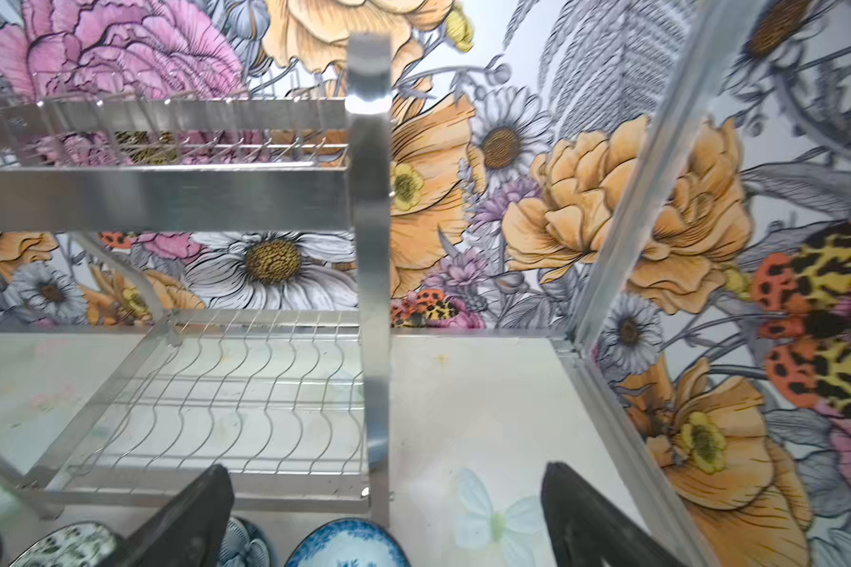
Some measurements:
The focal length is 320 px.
In the gripper's forward direction, the gap from the tips to the blue-white floral bowl at pixel <352, 542> measures 10.8 cm.
For alignment with the blue-white floral bowl at pixel <352, 542>, the direction of travel is left.
